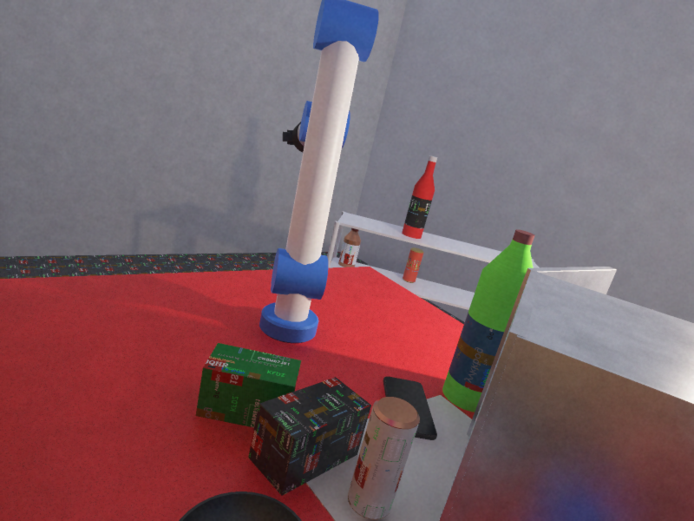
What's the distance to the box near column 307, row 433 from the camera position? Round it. about 21 inches
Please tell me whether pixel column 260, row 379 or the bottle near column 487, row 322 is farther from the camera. the bottle near column 487, row 322
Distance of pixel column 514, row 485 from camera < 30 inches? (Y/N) Y
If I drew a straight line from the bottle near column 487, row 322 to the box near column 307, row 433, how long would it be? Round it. about 14 inches
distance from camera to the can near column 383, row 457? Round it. about 20 inches
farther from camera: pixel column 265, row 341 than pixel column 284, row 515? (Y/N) Y
